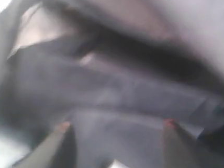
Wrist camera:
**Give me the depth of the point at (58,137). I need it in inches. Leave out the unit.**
3.9

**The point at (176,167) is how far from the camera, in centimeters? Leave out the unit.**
8.9

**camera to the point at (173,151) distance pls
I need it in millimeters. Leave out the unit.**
96

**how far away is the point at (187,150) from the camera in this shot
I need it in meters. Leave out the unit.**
0.088

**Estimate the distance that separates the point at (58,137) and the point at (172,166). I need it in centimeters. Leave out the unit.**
4.4

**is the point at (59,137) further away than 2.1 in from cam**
Yes.

